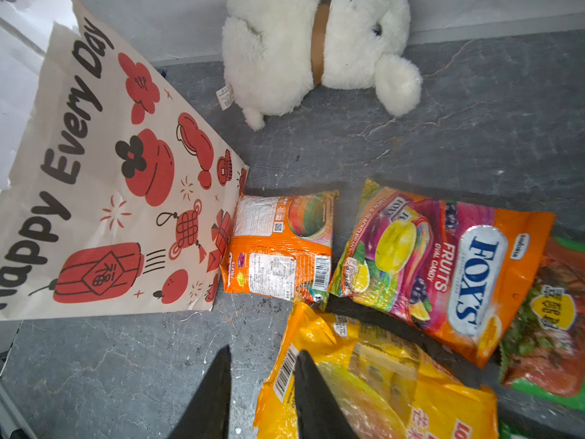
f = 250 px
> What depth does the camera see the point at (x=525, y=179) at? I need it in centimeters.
27.6 cm
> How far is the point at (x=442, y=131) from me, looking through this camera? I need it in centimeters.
31.1 cm
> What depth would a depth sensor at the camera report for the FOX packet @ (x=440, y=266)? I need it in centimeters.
25.2 cm
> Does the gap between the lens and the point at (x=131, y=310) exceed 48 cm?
no
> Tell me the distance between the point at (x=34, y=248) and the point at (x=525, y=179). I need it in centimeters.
41.4 cm
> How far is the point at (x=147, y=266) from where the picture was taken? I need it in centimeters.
20.6 cm
